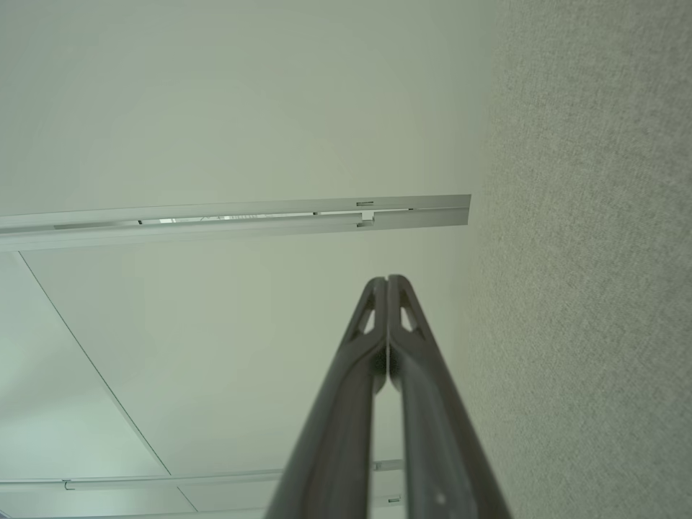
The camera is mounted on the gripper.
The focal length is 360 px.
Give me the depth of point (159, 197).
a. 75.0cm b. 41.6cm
a. 75.0cm
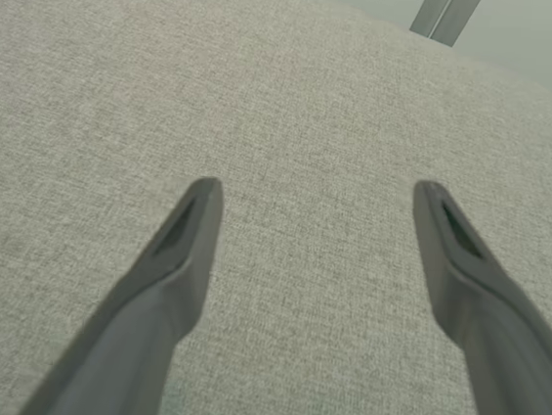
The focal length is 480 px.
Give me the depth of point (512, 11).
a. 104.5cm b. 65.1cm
b. 65.1cm
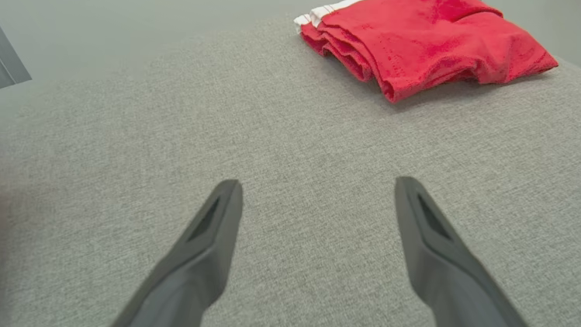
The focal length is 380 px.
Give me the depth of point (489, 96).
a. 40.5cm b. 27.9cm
b. 27.9cm
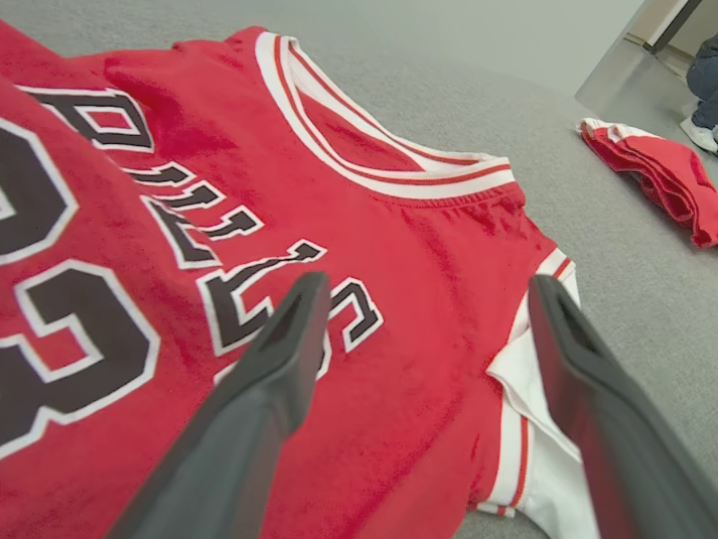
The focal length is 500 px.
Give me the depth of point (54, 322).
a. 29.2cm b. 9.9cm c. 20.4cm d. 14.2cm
d. 14.2cm
